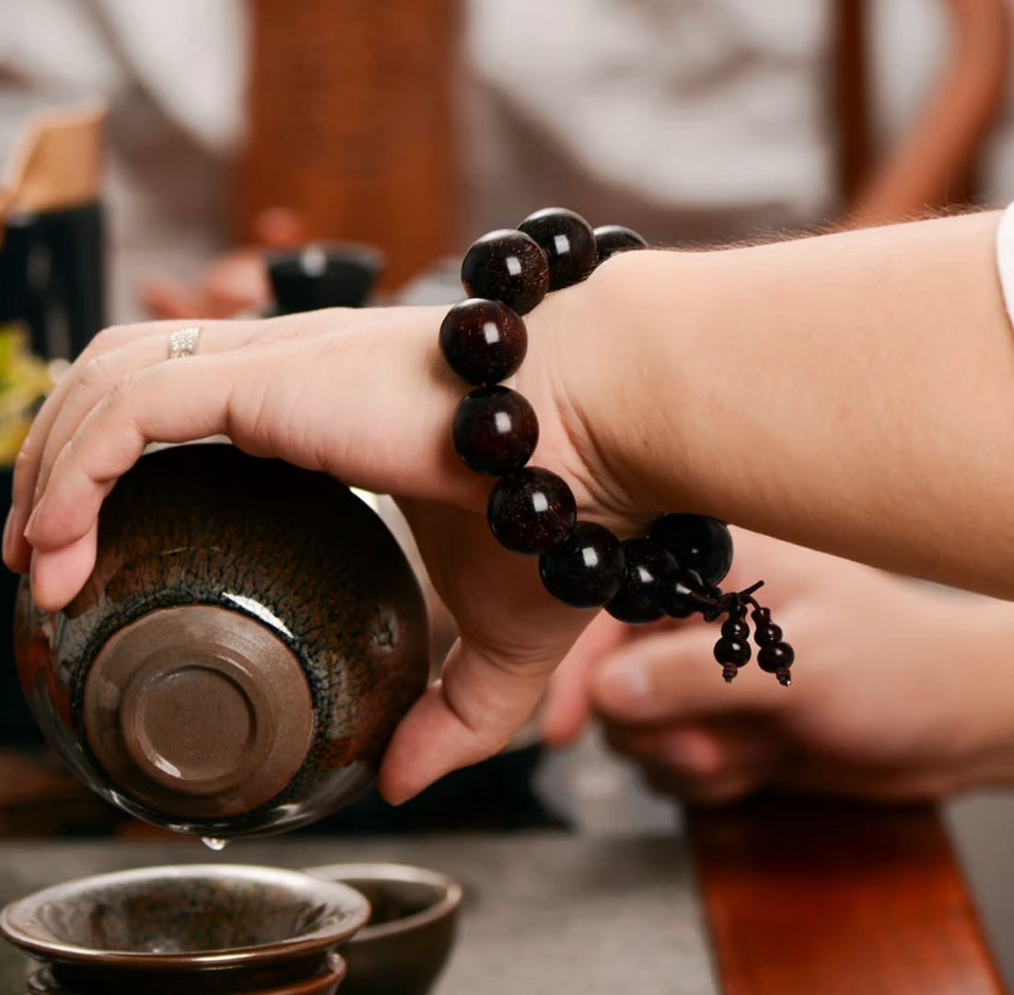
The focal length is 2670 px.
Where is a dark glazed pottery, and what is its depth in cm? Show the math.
Location: (228, 645)
Endpoints: (67, 761), (390, 532)
Size in the image = √((390 - 67)² + (761 - 532)²) = 396 px
Real size ≈ 9.4 cm
Distance from the camera = focal length × real size / size in the image = 2670 × 9.4 / 396 = 63.4 cm
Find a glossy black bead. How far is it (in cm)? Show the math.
Location: (495, 430)
Endpoints: (490, 387), (499, 475)
Size in the image = √((499 - 490)² + (475 - 387)²) = 88 px
Real size ≈ 2.0 cm
Distance from the camera = focal length × real size / size in the image = 2670 × 2.0 / 88 = 60.7 cm
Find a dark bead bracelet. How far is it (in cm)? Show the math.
Location: (541, 492)
Endpoints: (469, 252), (728, 679)
Size in the image = √((728 - 469)² + (679 - 252)²) = 499 px
Real size ≈ 11.7 cm
Distance from the camera = focal length × real size / size in the image = 2670 × 11.7 / 499 = 62.6 cm
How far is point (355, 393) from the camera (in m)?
0.62
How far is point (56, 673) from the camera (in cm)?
63.8
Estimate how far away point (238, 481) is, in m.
0.65
